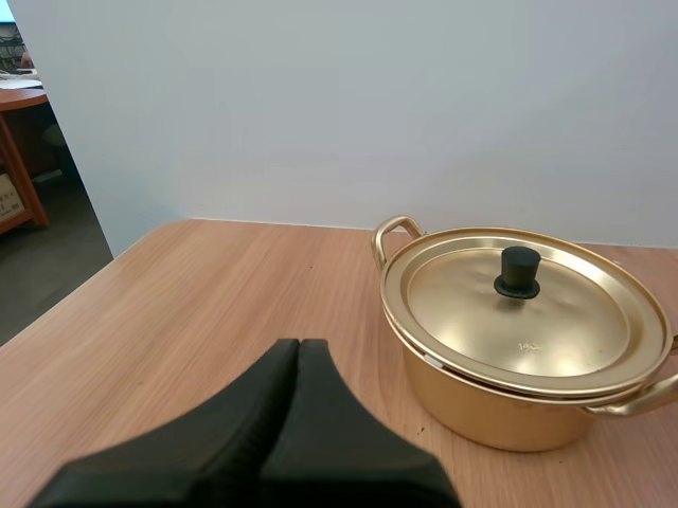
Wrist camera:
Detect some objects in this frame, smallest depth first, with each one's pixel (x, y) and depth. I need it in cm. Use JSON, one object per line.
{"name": "gold pot lid", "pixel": [518, 310], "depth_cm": 24.1}
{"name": "brown wooden desk", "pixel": [172, 321], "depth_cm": 36.2}
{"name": "brown wooden desk", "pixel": [19, 98], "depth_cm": 162.1}
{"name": "cardboard box", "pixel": [11, 203], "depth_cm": 201.1}

